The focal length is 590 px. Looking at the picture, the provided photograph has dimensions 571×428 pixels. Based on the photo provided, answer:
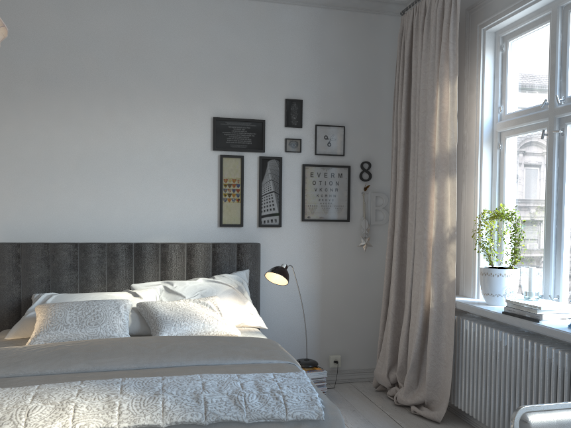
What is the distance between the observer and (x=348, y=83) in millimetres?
4366

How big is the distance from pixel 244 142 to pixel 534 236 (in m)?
2.04

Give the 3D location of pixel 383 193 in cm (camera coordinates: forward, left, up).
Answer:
(441, -74, 15)

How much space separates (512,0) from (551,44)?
1.21 feet

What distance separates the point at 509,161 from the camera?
11.2ft

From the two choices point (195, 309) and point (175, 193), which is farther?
point (175, 193)

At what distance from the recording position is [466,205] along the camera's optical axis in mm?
3606

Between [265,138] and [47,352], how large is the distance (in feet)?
7.05

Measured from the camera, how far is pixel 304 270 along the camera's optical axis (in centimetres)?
429

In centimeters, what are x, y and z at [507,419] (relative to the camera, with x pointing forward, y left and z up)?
(293, -114, -105)

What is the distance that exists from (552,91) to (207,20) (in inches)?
91.8

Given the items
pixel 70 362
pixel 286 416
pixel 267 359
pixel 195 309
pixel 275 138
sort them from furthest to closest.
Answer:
pixel 275 138, pixel 195 309, pixel 267 359, pixel 70 362, pixel 286 416

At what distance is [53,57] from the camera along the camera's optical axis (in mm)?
3913

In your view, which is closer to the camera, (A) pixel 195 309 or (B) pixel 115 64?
(A) pixel 195 309

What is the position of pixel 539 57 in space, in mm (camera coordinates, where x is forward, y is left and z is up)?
(3178, -1378, 845)

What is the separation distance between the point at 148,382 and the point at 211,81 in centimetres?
250

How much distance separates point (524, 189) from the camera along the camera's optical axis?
3.28 meters

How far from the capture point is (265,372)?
2.58 meters

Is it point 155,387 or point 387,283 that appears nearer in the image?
point 155,387

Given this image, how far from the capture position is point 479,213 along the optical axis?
3497 mm

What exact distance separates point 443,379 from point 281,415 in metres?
1.77

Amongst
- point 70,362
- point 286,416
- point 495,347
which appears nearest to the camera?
point 286,416

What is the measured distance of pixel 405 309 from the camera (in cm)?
379
